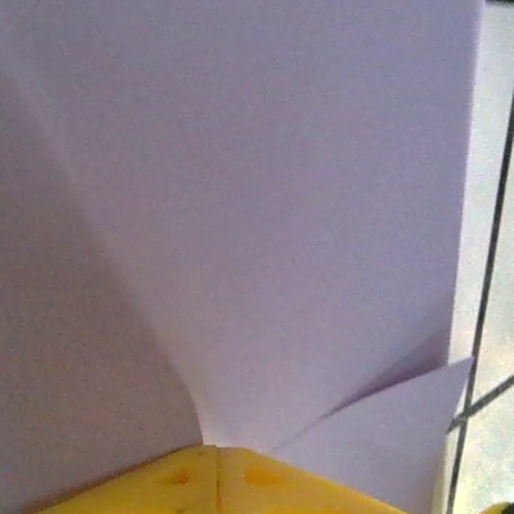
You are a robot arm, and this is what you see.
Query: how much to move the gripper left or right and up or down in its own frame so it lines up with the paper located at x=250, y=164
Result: Right: 0.6 centimetres, up: 4.7 centimetres
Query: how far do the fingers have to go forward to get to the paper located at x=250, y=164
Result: 1.2 centimetres
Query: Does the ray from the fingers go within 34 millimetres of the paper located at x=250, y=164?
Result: Nope
